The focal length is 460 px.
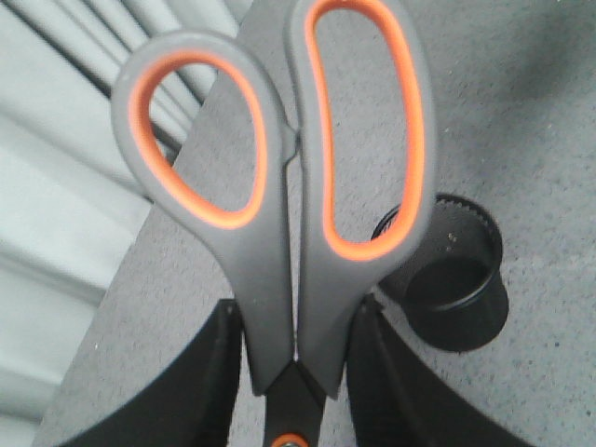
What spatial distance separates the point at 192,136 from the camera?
0.685 metres

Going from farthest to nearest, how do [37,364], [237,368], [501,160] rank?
[37,364] → [501,160] → [237,368]

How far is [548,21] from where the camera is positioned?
533mm

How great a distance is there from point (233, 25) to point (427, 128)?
78.1cm

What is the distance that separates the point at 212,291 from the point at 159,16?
411 mm

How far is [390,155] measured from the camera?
512mm

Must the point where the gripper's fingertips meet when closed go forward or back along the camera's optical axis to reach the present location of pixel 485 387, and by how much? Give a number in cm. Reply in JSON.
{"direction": "forward", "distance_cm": 22.9}

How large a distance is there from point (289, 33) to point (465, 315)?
25.8 centimetres

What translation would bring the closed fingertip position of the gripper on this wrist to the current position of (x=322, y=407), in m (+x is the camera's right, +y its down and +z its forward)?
(0.007, 0.020, 0.004)

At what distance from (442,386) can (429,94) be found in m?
0.065

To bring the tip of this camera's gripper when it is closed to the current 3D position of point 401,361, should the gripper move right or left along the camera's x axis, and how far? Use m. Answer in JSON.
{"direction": "right", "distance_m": 0.019}

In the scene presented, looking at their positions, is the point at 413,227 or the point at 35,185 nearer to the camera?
the point at 413,227

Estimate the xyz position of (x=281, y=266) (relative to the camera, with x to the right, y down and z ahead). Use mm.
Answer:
(-4, 15, 112)

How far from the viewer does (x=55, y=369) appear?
1.660 feet

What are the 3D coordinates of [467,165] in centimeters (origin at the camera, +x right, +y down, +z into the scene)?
(17.1, -4.0, 46.5)

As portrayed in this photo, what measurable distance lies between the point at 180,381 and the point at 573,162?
1.453 ft

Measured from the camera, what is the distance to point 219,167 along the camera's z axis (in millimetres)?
618

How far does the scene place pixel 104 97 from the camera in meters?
0.602

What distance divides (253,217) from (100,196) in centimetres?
49.5

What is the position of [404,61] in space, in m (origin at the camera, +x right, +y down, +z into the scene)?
(0.024, -0.033, 0.105)

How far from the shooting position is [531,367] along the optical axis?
0.341 m

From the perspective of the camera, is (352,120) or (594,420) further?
(352,120)

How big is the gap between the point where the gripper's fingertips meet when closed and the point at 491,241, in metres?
0.248

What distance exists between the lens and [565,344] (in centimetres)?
34.1

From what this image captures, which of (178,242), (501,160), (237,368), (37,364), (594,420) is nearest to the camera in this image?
(237,368)

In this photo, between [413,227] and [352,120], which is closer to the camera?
[413,227]

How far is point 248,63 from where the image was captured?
4.14 inches
